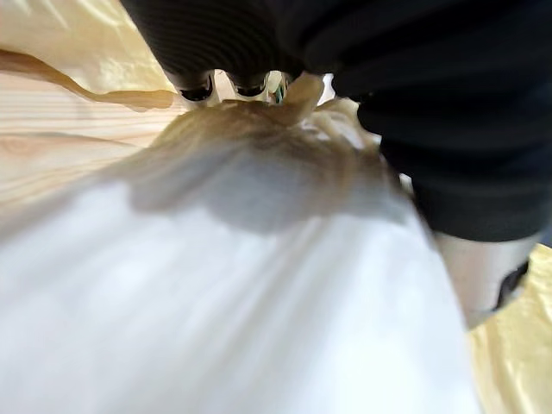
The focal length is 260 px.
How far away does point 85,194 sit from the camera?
6.7 cm

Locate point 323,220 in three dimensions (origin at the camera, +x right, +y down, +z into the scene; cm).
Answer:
(1.0, 0.1, 6.7)

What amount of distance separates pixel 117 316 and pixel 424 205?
7.5 centimetres

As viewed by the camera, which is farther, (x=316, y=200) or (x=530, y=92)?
(x=316, y=200)

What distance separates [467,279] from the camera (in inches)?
2.76

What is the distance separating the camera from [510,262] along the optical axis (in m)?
0.06

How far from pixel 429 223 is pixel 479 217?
0.01 meters

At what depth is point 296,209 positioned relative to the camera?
0.229 feet

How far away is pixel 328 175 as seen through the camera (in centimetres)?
7.8

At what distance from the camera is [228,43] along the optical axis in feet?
0.20

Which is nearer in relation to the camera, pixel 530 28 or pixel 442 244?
pixel 530 28

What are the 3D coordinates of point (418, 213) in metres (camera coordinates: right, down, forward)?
(0.037, 0.000, 0.071)

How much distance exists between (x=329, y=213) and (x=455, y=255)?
35 mm

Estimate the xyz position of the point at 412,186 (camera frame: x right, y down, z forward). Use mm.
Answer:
(36, -8, 73)

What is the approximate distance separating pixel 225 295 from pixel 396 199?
5.1cm

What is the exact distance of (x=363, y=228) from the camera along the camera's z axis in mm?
64

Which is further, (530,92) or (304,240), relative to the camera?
(304,240)

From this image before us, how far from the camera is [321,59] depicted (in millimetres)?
72

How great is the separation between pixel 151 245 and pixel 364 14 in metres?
0.07

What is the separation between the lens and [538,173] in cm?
4.7

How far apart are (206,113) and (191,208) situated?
41mm
